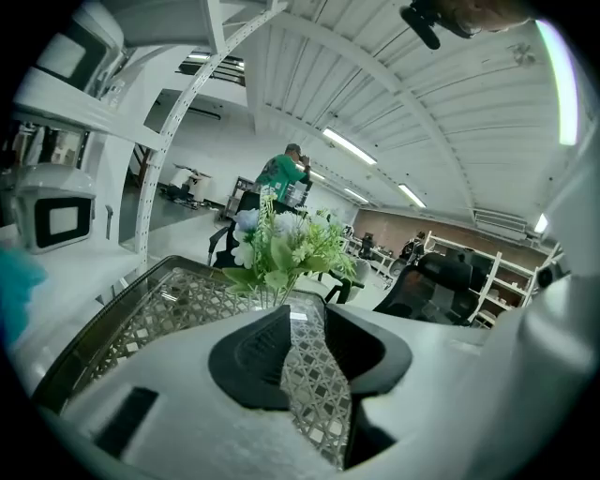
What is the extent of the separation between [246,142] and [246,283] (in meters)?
4.467

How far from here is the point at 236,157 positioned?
3.386 metres

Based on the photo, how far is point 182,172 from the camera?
7.419ft

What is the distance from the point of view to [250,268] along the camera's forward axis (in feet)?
0.629

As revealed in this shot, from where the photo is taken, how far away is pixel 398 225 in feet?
15.507

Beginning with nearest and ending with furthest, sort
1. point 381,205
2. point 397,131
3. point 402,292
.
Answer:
point 402,292 → point 397,131 → point 381,205

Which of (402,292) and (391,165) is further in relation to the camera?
(391,165)

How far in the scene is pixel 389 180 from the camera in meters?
3.475

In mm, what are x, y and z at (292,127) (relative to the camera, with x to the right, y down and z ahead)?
(-275, -2698, 2918)

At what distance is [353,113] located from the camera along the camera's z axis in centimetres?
189.9

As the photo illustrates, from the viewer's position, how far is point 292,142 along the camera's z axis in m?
3.815

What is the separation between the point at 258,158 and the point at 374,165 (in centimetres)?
318.6

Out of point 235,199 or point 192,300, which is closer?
point 192,300

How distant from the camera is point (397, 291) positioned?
819mm

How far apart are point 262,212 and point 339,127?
3250 mm

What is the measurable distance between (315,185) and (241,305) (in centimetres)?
475.6

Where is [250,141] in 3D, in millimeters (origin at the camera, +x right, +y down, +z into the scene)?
(-1478, -2732, 3398)

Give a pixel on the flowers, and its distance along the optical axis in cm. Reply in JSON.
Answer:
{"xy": [280, 246], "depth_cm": 16.8}
